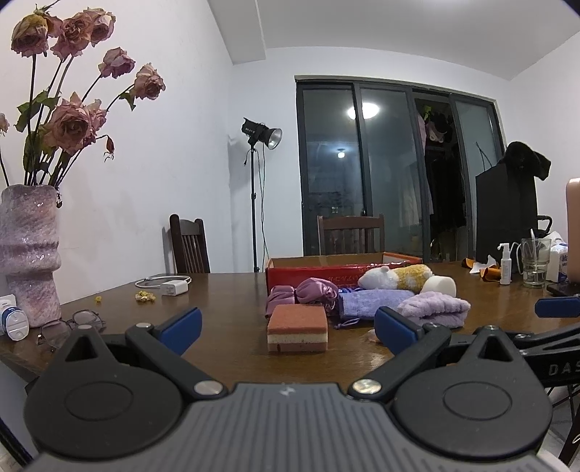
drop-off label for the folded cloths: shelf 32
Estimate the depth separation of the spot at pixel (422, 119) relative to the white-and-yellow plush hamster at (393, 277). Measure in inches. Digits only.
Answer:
83.4
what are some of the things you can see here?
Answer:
flowers, cloths, chairs, a lamp, a table
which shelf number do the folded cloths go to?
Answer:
shelf 32
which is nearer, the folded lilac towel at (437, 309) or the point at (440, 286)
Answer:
folded lilac towel
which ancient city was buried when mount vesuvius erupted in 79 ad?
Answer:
pompeii was buried under ash and pumice when vesuvius erupted.
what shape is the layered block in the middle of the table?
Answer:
rectangular, like a brick
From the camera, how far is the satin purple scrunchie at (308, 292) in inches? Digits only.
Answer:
15.4
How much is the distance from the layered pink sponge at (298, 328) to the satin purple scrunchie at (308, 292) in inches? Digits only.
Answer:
3.9
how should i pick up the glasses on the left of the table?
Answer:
gently by the frame, not the lenses
